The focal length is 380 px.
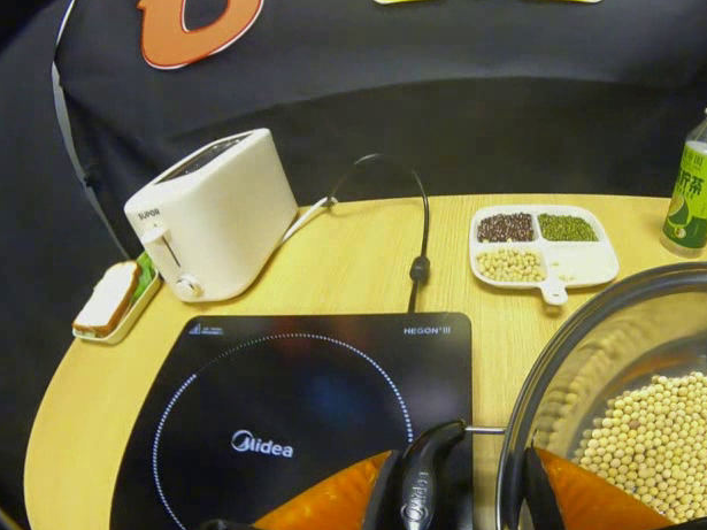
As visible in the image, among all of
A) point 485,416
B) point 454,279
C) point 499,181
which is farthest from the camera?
point 499,181

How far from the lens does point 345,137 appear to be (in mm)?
553

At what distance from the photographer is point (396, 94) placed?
0.494 m

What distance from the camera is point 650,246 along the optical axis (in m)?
0.314

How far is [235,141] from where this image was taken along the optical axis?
18.78 inches

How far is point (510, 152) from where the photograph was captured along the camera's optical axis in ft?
1.655

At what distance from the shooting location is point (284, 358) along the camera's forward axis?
10.42 inches

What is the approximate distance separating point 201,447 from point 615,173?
0.666 metres

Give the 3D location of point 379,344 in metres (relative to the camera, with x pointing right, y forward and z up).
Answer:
(0.017, 0.254, -0.063)

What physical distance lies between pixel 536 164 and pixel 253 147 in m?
0.415

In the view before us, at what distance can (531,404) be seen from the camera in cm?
12.0

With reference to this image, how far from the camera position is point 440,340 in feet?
0.799

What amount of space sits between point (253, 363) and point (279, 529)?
7.74 inches

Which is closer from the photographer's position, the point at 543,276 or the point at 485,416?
the point at 485,416

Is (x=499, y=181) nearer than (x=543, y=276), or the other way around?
(x=543, y=276)

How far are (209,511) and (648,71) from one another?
29.16 inches

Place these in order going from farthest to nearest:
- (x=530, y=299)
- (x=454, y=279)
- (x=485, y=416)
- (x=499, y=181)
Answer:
(x=499, y=181) → (x=454, y=279) → (x=530, y=299) → (x=485, y=416)

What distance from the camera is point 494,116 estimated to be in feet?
1.564

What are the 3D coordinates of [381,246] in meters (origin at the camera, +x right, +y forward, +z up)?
(0.033, 0.443, 0.025)

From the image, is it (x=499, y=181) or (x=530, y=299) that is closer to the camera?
(x=530, y=299)

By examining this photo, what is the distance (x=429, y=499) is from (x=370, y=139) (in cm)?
54.3

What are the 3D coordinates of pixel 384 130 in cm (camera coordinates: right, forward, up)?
(3.4, 53.2, 23.3)

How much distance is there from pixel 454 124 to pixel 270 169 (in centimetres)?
27.3
